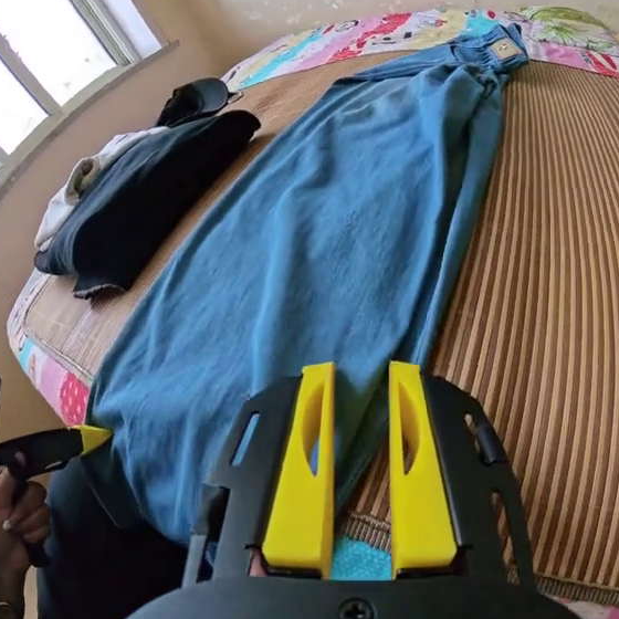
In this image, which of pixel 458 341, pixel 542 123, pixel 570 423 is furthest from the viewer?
pixel 542 123

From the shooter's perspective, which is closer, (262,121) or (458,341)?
(458,341)

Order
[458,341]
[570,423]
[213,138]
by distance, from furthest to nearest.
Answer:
1. [213,138]
2. [458,341]
3. [570,423]

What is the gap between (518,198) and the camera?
0.247m

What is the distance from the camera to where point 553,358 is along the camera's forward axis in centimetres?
15.9

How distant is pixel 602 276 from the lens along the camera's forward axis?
0.573 ft

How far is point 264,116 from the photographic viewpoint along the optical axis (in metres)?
0.604

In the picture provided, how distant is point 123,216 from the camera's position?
15.99 inches

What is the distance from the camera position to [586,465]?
11.6 centimetres

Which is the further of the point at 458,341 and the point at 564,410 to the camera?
the point at 458,341

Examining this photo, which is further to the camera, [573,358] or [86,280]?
[86,280]

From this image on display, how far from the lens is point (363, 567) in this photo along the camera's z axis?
133 mm

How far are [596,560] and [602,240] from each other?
24.9 centimetres

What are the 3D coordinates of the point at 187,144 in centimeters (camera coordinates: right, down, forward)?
(-19.6, -26.4, 45.2)

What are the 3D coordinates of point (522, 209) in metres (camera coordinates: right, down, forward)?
(0.188, -0.101, 0.239)

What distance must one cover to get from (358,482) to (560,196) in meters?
0.313

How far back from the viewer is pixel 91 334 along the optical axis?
1.284ft

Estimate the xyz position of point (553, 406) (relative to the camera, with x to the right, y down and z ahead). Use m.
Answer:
(0.146, 0.052, 0.144)

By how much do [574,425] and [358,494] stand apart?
14.0cm

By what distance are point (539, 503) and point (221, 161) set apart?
584mm

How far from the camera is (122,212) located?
1.329 ft

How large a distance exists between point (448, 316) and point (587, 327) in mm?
103

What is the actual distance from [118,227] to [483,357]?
46.9cm
